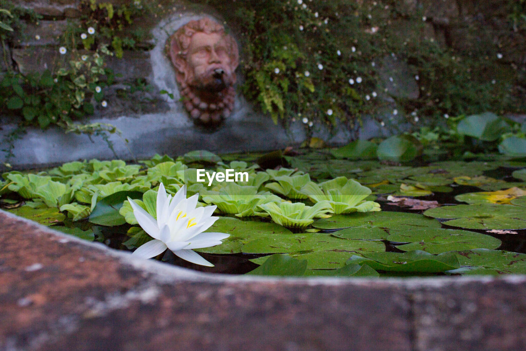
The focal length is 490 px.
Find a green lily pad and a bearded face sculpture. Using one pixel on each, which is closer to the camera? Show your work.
Green lily pad: at (309, 244), depth ≈ 61.9 cm
Bearded face sculpture: at (206, 69), depth ≈ 168.4 cm
Compare the depths: 61.9 < 168.4
Answer: green lily pad
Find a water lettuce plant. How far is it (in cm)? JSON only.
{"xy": [240, 200], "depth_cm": 75.7}
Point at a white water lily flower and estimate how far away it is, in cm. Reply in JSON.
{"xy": [177, 227], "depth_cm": 54.8}
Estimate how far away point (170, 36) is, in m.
1.731
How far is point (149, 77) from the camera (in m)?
1.714
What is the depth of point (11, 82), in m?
1.374
